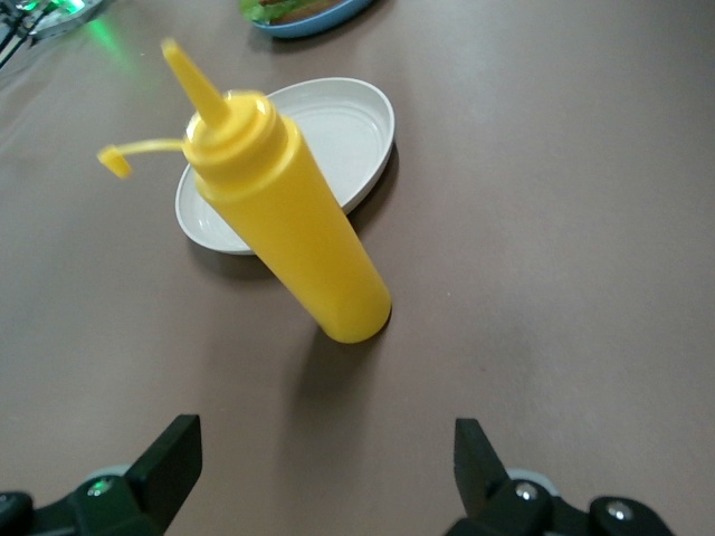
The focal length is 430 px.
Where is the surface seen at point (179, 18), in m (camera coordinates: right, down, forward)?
(-0.306, -0.426, 0.725)

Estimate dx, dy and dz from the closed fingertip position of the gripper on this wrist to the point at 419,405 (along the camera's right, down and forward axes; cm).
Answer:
(4.2, 1.2, 6.5)

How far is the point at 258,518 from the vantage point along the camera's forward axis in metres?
0.223

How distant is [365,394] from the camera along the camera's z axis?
0.242m

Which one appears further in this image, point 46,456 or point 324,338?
point 46,456

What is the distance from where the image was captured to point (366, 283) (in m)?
0.233

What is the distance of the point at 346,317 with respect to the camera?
0.237m

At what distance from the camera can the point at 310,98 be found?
0.406 metres

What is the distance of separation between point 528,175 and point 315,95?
217 millimetres

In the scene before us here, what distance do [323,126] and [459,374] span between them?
25.8cm

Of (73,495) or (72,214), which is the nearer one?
(73,495)

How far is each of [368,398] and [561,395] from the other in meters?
0.099

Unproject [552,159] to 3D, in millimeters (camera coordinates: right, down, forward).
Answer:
(131, -75, 293)

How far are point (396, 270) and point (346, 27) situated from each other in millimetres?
363

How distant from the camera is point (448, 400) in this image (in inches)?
8.88

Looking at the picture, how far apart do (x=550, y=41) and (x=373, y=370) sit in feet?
1.042

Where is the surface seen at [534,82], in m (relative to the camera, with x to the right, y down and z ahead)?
(0.139, -0.150, 0.342)

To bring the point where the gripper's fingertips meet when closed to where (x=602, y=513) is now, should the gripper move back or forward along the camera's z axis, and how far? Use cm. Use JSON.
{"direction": "back", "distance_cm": 6.9}

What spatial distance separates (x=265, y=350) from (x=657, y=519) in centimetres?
22.8

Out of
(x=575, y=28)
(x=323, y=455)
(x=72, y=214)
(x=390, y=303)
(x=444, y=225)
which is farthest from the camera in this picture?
(x=72, y=214)

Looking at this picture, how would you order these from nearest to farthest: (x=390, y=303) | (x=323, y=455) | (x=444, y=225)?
1. (x=323, y=455)
2. (x=390, y=303)
3. (x=444, y=225)

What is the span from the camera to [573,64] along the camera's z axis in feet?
1.116

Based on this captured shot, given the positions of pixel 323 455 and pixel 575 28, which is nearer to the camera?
pixel 323 455

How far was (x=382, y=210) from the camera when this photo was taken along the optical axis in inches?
12.49

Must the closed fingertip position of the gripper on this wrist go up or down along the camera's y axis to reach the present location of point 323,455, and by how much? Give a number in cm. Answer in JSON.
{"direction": "down", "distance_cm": 4.0}

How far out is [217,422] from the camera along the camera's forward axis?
0.864 feet

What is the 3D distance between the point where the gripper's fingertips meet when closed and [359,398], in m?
0.080
